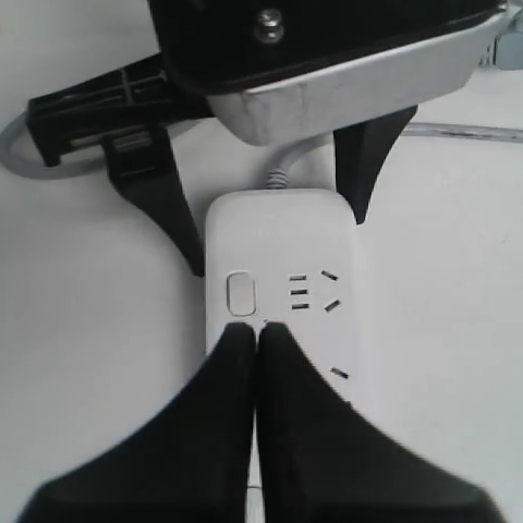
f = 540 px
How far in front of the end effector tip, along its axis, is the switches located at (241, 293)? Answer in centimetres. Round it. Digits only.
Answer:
10
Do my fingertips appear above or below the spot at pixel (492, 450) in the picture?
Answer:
above
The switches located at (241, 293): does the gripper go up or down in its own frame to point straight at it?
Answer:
down
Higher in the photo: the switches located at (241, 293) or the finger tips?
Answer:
the switches located at (241, 293)
